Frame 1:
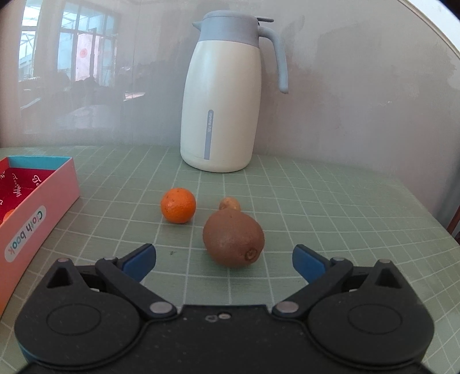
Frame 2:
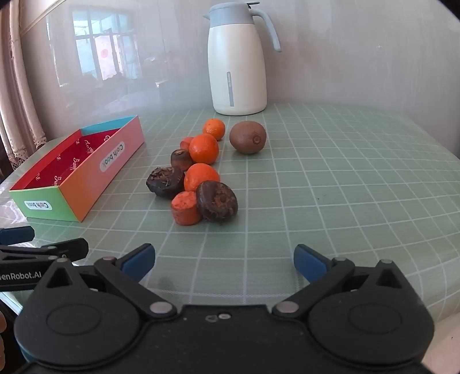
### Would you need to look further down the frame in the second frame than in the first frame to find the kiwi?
No.

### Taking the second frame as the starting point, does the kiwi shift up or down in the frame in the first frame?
Down.

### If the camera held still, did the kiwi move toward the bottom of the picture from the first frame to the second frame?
No.

